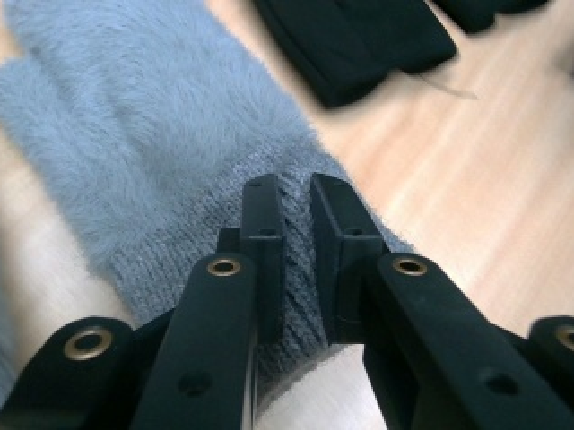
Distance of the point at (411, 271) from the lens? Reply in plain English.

Roughly 0.075 m from the viewpoint.

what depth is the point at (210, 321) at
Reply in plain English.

It's about 0.061 m away.

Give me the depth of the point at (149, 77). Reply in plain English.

About 0.149 m.

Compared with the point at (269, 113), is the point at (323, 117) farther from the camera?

yes

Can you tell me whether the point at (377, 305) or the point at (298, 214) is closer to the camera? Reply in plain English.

Pretty sure it's the point at (377, 305).

